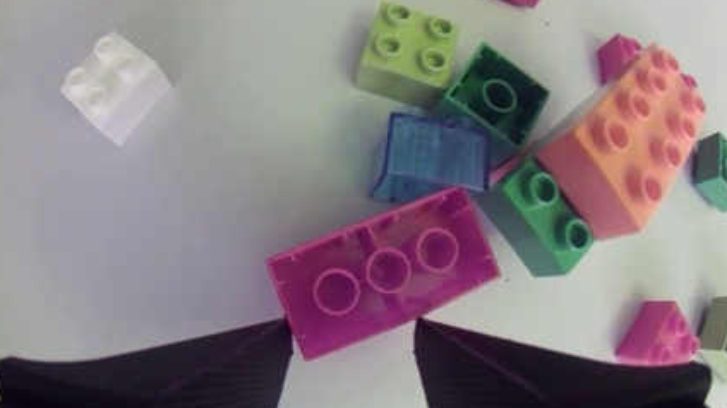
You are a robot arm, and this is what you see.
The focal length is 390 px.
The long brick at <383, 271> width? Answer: approximately 0.030 meters
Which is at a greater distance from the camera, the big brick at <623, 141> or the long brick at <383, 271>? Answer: the long brick
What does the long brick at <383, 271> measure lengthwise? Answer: approximately 0.060 meters
